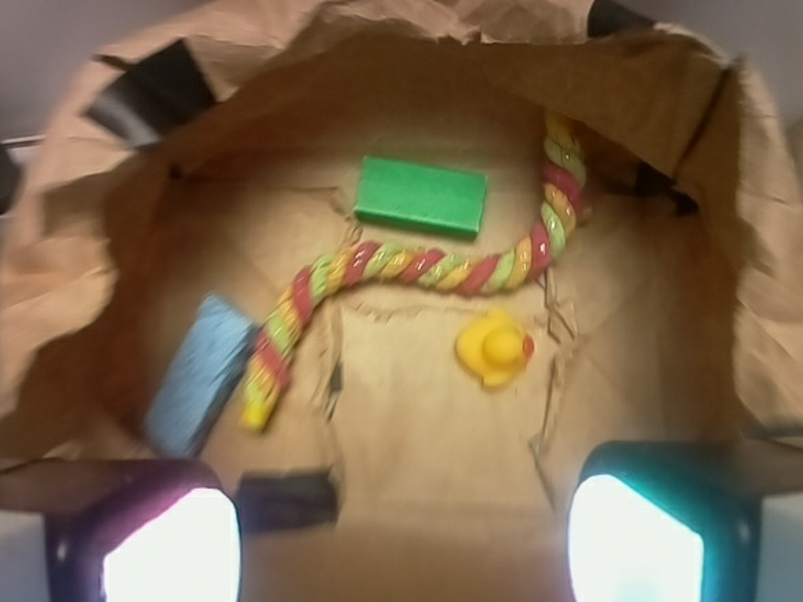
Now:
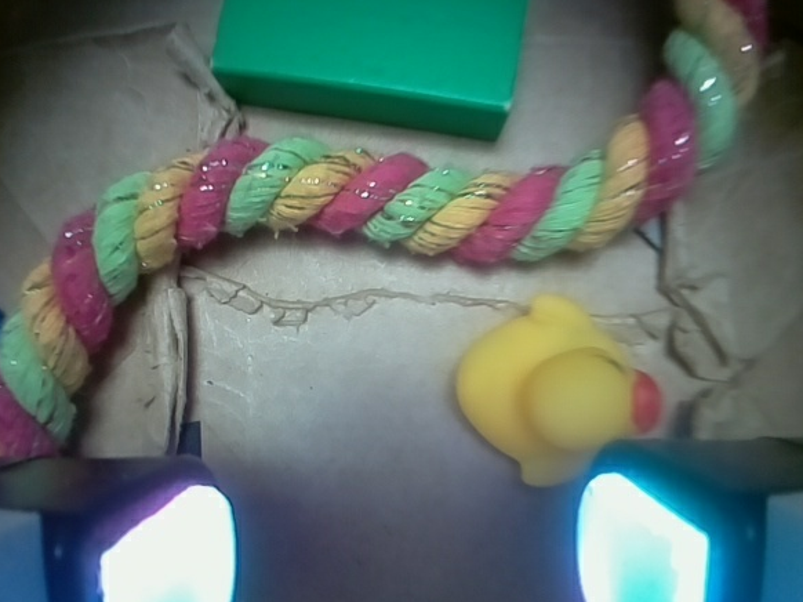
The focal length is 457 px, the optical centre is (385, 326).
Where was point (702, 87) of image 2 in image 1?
[551, 226]
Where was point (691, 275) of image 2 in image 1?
[557, 299]
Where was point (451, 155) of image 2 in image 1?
[453, 246]
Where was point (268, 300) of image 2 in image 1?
[373, 309]
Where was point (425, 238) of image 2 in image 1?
[443, 283]
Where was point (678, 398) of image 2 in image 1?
[551, 352]
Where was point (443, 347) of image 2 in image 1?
[450, 330]
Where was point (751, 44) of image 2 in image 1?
[570, 209]
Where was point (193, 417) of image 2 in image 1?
[340, 360]
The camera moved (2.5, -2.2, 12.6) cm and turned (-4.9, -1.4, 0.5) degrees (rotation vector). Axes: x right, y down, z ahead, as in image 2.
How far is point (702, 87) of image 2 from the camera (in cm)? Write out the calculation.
In image 1: (551, 226)
Lens distortion: too large to triangulate
Depth ≈ 7.4 cm
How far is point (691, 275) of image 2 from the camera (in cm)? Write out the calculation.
In image 1: (557, 299)
Lens distortion: too large to triangulate
Depth ≈ 9.4 cm
